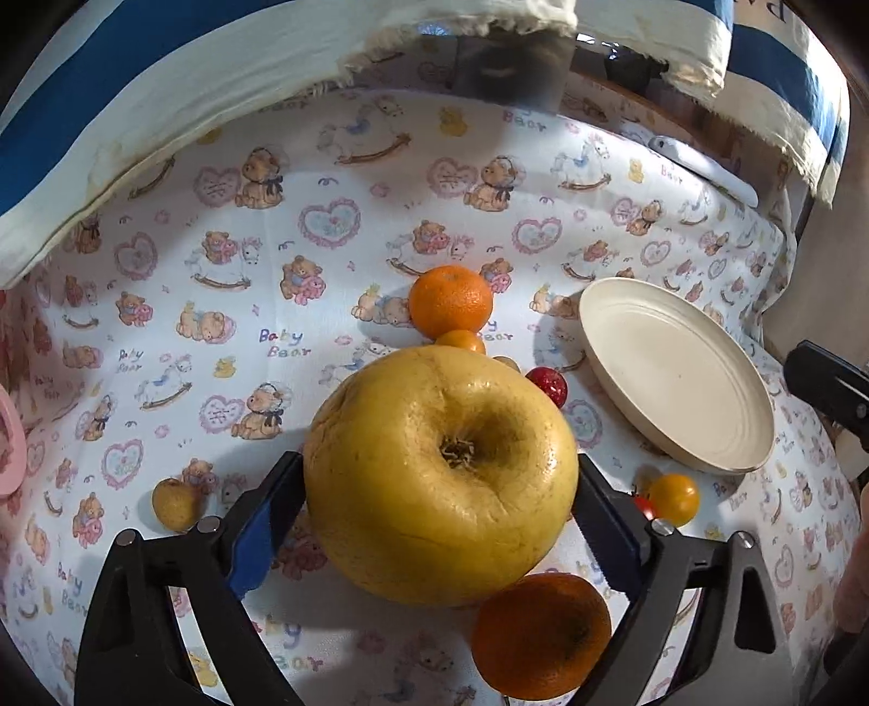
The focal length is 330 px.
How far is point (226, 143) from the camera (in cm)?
12.1
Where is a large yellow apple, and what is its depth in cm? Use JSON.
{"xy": [441, 469], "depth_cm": 7.6}
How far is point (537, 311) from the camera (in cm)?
24.8
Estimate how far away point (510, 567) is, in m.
0.07
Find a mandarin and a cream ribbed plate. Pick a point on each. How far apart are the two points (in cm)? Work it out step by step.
Mandarin: at (451, 297), depth ≈ 18.7 cm
Cream ribbed plate: at (668, 366), depth ≈ 21.0 cm
Offset in the image plane ≈ 17.5 cm
Depth offset = 21.0 − 18.7 = 2.3 cm
Distance = √(offset in the image plane² + depth offset²) = √(17.5² + 2.3²) = 17.7 cm
